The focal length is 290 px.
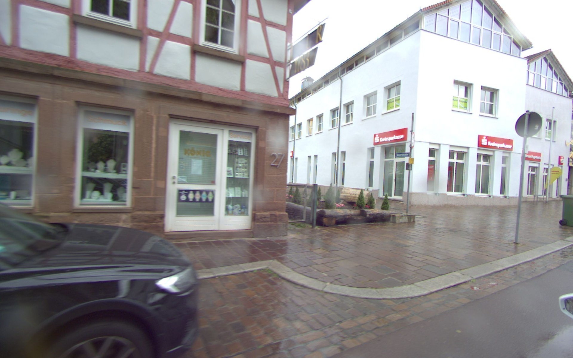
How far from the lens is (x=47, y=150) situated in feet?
15.8

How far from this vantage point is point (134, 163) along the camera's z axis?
5.38 meters

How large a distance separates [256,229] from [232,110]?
2502 millimetres

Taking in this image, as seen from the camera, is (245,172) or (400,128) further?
(400,128)

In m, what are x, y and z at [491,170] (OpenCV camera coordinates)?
(12.19, -0.60, 17.64)

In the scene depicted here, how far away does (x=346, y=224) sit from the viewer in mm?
8735

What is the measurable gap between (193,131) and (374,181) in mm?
14122

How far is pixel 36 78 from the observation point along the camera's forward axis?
4713 mm

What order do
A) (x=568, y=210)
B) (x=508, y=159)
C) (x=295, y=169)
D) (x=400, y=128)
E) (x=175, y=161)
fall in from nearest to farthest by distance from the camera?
(x=175, y=161)
(x=568, y=210)
(x=400, y=128)
(x=508, y=159)
(x=295, y=169)

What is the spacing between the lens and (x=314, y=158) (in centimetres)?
2708

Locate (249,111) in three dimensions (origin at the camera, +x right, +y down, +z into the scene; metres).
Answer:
(-0.84, -1.46, 6.38)

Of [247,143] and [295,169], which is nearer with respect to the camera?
[247,143]

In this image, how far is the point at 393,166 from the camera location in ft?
56.6

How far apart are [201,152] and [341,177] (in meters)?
17.5

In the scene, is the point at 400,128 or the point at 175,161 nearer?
the point at 175,161

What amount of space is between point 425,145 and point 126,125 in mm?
14629

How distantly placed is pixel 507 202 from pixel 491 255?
3.27 m

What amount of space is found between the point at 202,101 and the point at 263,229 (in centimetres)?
291

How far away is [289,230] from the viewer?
7.29 m

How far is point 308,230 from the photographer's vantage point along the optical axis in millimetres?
7779

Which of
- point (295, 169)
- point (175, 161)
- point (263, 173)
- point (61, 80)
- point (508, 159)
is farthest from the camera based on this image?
point (295, 169)

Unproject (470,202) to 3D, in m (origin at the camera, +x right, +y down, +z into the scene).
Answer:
(10.53, 1.17, 17.03)

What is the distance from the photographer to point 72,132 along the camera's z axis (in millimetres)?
5055
